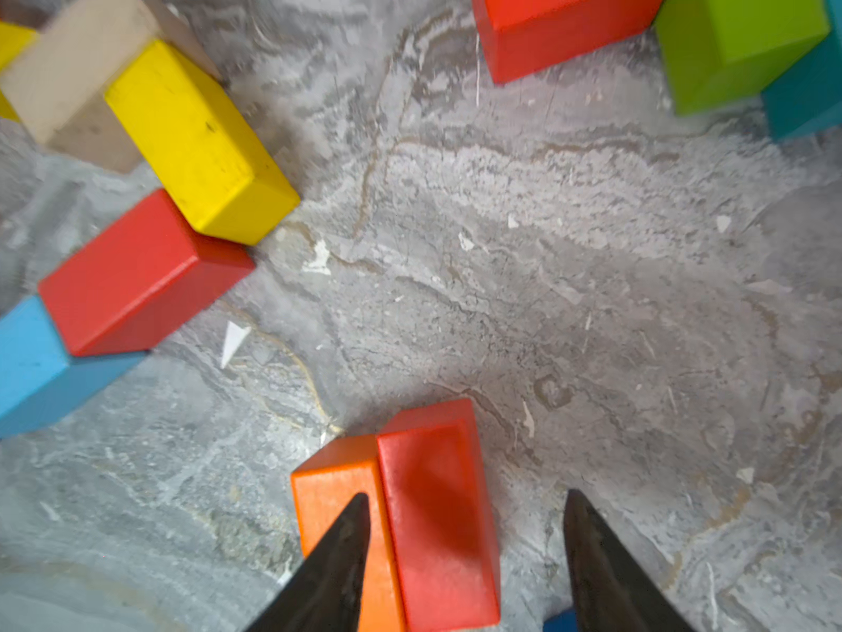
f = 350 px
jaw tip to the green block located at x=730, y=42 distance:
14.4 centimeters
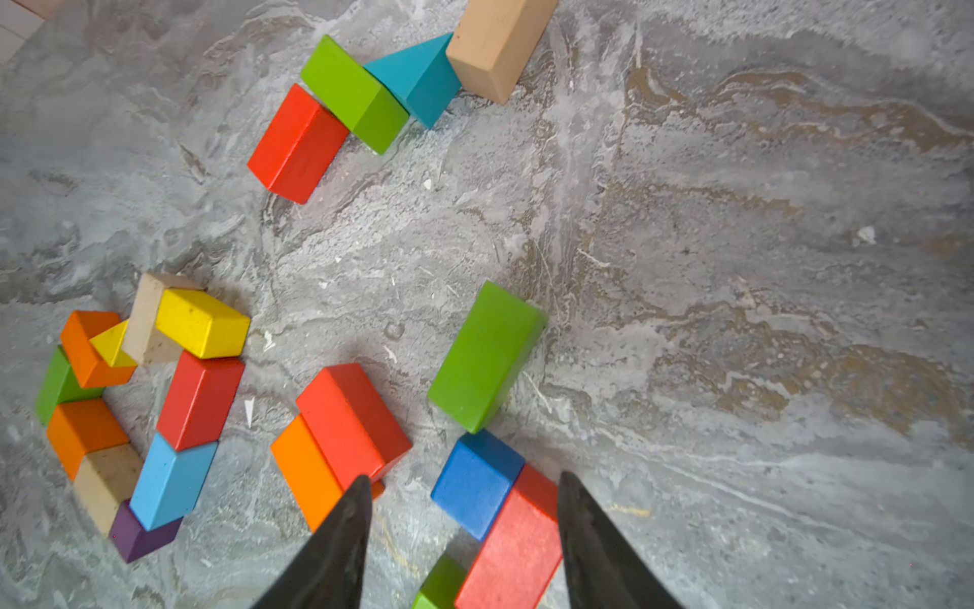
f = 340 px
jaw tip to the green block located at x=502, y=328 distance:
7.3 centimeters
